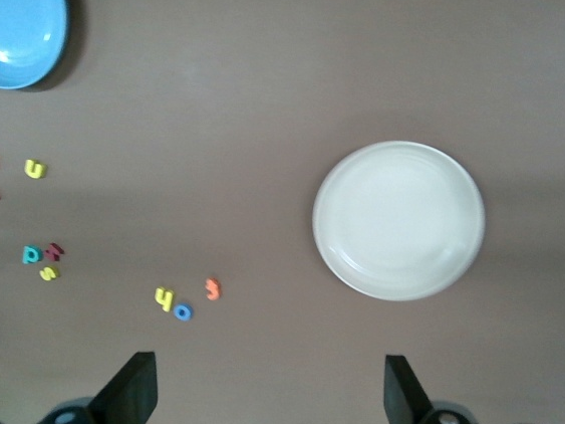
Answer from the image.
**Question:** In this photo, does the point at (402, 198) lie less than 30 centimetres from the point the shot was taken from?
**Answer:** no

**Question:** Range to the point at (87, 27)? Report lengths in cm.
**Answer:** About 51.7 centimetres from the camera.

**Question:** Need depth of the point at (207, 194) from the camera. Report lengths in cm.
**Answer:** Looks like 53.5 centimetres.

**Question:** Which of the point at (26, 54) and the point at (269, 0) is the camera farther from?
**Answer:** The point at (26, 54) is deeper.

**Question:** Order the point at (175, 228) and the point at (526, 241) by distance to the camera: which is closest?
**Answer:** That's the point at (526, 241).

**Question:** Find the distance between the point at (87, 27) and the point at (26, 54). Report lengths in cm.
**Answer:** It's about 9.9 centimetres.

